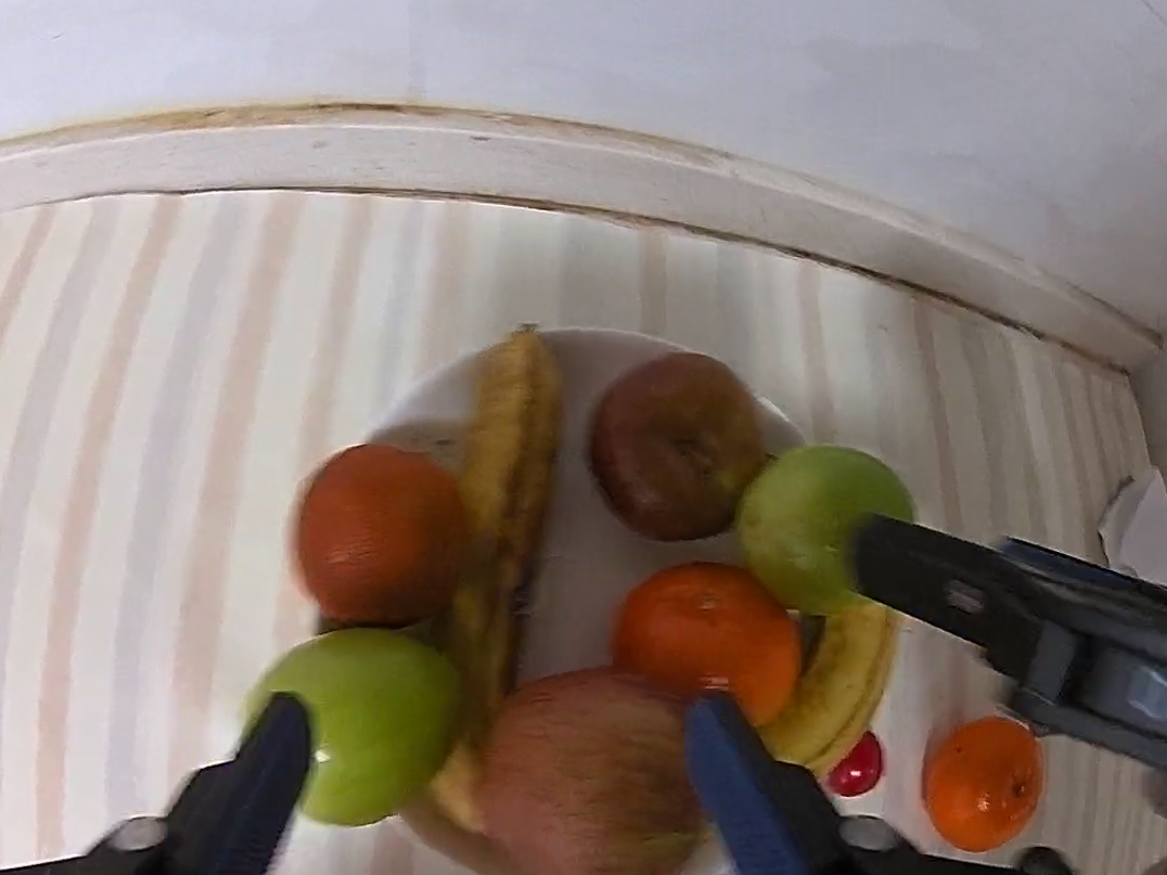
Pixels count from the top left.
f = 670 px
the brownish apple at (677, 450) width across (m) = 0.059
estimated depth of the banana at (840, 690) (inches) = 8.0
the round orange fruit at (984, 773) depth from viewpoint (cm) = 21.8
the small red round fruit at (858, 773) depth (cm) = 23.2
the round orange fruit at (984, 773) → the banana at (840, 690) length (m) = 0.107
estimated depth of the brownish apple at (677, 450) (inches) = 8.3
